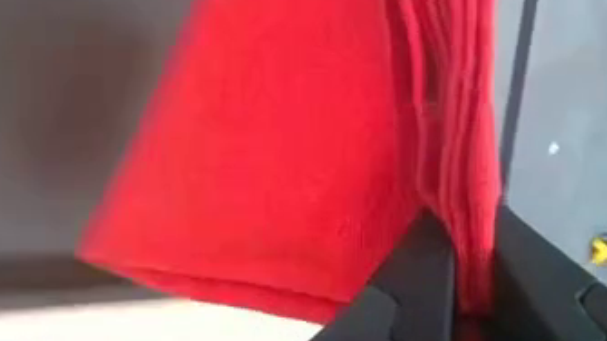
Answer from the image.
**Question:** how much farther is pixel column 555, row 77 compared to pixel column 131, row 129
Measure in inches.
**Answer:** About 68.2 in.

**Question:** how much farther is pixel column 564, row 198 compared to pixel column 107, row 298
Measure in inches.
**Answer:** About 74.8 in.

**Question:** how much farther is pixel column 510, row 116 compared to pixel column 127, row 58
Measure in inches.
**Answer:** About 64.2 in.

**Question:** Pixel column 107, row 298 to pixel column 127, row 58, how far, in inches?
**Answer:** About 4.8 in.

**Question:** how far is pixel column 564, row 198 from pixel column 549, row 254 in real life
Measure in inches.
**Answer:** About 93.3 in.

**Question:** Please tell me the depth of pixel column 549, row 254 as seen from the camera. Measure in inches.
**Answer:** About 3.0 in.

